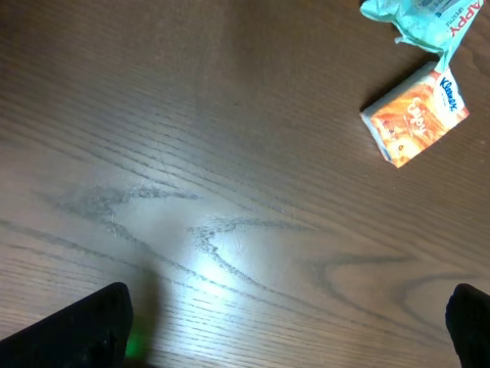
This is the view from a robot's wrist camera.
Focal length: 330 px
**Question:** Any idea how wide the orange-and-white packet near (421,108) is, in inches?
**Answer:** The orange-and-white packet near (421,108): about 3.0 in.

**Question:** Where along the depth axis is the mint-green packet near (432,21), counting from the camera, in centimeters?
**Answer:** Looks like 23.0 cm.

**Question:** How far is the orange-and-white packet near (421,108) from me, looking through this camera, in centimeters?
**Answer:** 25.7 cm.

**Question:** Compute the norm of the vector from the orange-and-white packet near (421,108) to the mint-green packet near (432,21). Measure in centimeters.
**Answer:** Looks like 6.1 cm.

